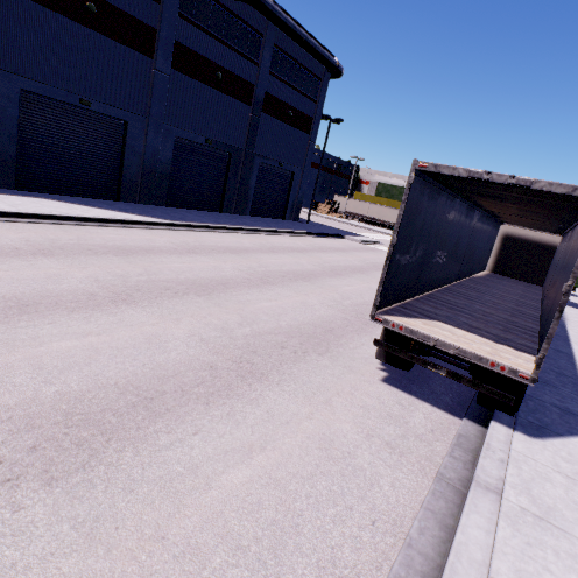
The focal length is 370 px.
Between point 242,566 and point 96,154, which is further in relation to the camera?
point 96,154

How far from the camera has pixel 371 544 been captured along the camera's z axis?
3.68 metres

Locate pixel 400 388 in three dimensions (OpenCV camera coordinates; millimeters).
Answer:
(2134, 1883, 7018)

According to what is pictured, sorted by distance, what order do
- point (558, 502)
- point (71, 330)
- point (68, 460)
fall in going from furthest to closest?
1. point (71, 330)
2. point (558, 502)
3. point (68, 460)

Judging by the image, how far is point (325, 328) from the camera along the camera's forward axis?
30.8 feet

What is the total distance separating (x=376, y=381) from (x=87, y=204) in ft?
55.3

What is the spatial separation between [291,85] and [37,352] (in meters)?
29.8

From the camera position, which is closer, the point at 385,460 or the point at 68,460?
the point at 68,460

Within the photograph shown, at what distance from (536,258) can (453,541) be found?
18.0m

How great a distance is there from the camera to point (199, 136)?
24561 mm

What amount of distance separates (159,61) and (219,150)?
22.9 ft

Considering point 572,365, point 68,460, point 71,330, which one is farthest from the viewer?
point 572,365

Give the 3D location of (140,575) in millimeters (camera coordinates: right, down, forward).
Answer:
(-1153, 2238, 3069)

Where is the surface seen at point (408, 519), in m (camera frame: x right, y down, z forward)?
(1.32, 2.51, 4.07)

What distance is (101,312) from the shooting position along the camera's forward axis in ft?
24.9

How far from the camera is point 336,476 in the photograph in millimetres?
4494

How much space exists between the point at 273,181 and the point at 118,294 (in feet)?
83.6

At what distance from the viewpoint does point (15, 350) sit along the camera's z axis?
226 inches

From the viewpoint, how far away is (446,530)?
3921mm

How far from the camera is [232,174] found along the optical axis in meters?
27.8

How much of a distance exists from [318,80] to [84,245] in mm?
27708

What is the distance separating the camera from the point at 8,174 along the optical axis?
687 inches

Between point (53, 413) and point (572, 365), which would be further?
point (572, 365)
